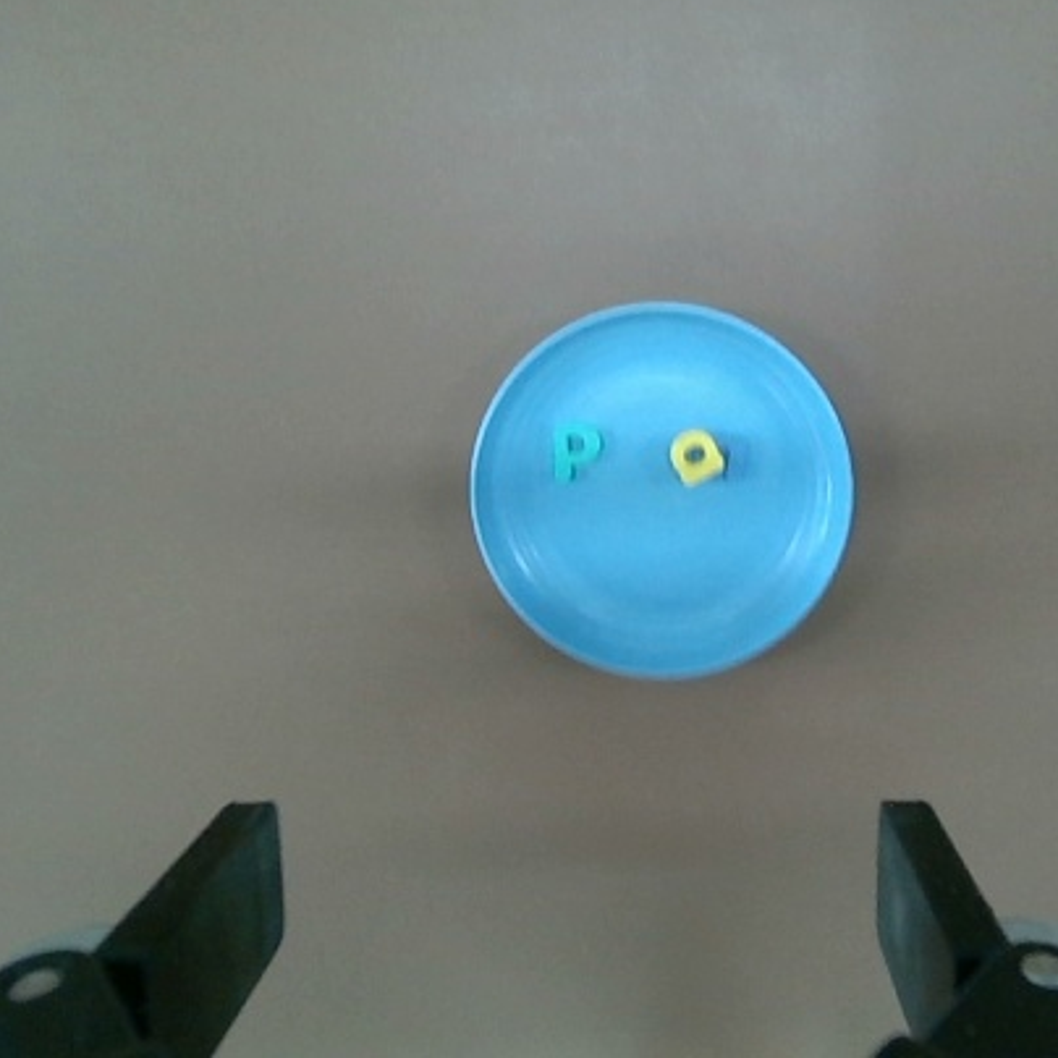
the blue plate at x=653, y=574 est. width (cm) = 19.6
